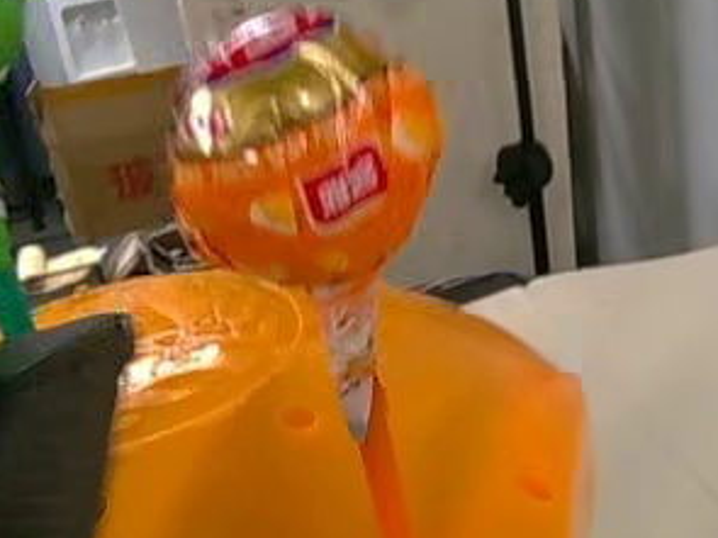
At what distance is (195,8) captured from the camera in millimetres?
988

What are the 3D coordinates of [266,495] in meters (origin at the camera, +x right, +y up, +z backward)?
(-0.013, -0.032, -0.135)

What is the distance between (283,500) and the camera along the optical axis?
13.4 cm

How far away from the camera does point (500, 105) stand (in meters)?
1.078

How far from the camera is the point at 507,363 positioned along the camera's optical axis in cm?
16.3

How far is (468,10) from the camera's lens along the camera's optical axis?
3.383 ft

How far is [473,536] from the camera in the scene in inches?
5.28

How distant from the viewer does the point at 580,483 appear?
148mm

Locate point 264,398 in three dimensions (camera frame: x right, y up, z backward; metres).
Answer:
(-0.014, -0.020, -0.148)

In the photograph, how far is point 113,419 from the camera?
99mm

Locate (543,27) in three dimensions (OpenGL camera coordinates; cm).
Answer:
(20.7, 26.9, -106.2)

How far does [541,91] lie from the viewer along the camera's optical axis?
1.085 meters
